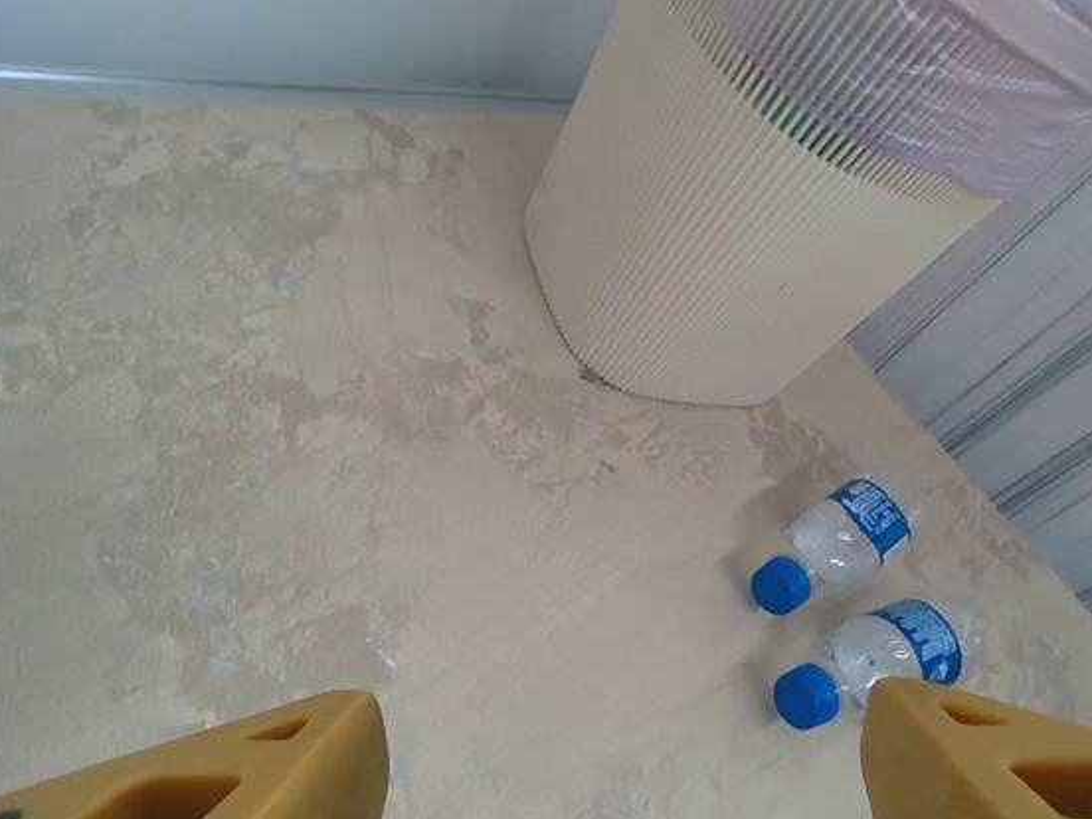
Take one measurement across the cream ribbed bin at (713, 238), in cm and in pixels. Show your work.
Actual size ~ 21.6 cm
Edge pixels: (572, 114), (848, 329)
Size in the image = sqrt((848 - 572)**2 + (329 - 114)**2) = 350 px
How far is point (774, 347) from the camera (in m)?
0.493
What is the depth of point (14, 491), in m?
0.293
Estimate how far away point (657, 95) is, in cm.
39.4
